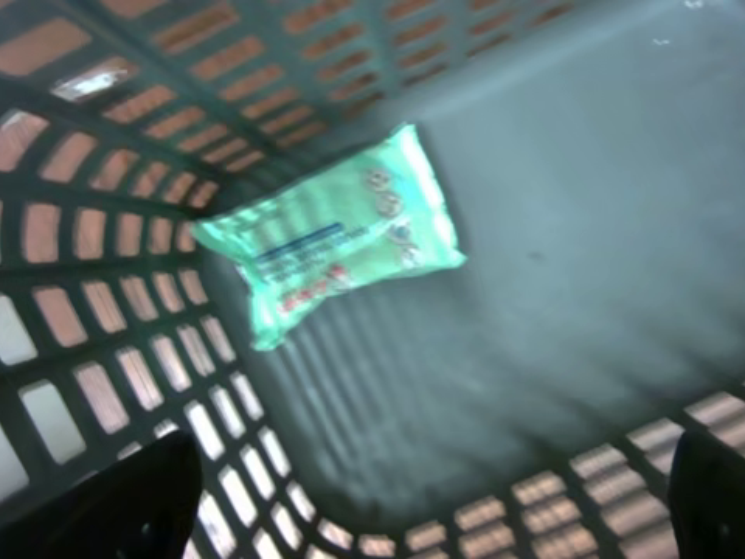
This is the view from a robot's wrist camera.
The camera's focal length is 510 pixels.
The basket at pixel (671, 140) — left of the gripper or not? No
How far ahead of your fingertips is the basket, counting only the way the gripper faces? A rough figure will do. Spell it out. Twenty-three centimetres
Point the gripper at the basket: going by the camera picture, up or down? Up
